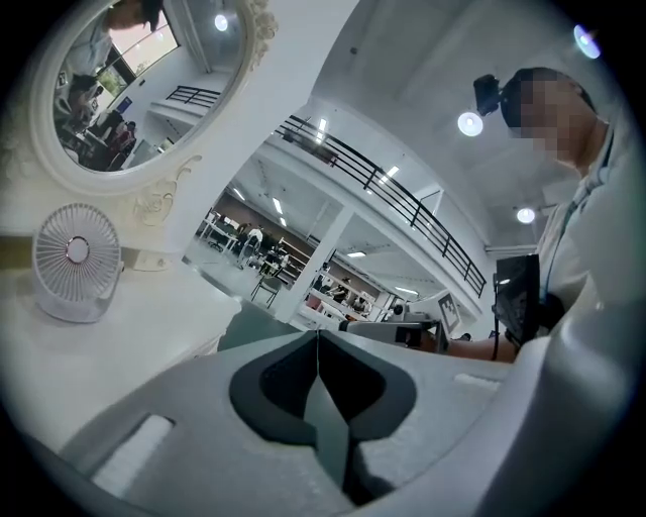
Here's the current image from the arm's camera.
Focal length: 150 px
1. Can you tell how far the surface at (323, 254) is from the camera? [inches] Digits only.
105.5
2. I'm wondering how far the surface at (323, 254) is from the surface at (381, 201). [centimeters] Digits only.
154.7
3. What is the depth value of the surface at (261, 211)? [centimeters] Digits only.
553.2
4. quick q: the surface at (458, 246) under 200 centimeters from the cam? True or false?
false
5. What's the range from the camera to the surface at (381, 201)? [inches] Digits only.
109.2
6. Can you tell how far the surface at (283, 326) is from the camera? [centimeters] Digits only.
247.6
